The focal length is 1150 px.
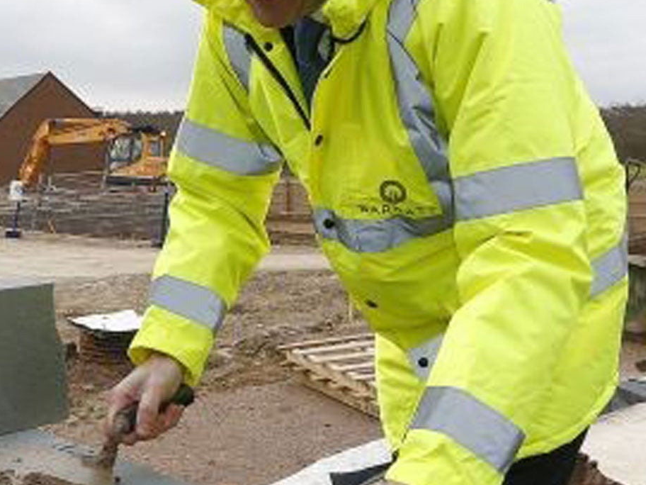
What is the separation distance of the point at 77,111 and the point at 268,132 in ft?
196

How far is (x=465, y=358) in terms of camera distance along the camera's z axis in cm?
176

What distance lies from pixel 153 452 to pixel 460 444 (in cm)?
605

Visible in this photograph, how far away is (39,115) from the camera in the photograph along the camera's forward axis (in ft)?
190

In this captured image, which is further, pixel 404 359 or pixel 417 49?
pixel 404 359

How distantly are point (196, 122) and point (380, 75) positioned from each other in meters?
0.67

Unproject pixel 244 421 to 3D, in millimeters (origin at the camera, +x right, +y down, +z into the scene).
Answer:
(-575, 1300, 8362)

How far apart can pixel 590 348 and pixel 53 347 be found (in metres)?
1.42

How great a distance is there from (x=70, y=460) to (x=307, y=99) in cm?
90

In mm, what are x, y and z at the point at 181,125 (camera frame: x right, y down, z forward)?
(-328, -272, 2668)

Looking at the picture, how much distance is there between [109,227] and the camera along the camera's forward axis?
2648 cm

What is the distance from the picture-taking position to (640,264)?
38.5 ft

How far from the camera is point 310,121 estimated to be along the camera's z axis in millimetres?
2270

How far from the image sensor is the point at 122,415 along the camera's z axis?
7.63 ft

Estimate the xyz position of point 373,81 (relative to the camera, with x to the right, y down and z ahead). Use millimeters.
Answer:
(93, -296, 2124)

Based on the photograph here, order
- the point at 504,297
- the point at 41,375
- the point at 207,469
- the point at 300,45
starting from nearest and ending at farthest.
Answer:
the point at 504,297 < the point at 300,45 < the point at 41,375 < the point at 207,469

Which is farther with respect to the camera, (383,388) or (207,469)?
(207,469)

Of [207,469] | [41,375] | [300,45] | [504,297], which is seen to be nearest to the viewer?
[504,297]

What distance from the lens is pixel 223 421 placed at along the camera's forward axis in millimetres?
8343

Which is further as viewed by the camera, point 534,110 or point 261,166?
point 261,166

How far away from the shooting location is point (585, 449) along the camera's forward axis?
6.80m

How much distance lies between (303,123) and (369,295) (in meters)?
0.38

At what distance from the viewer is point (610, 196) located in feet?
7.33
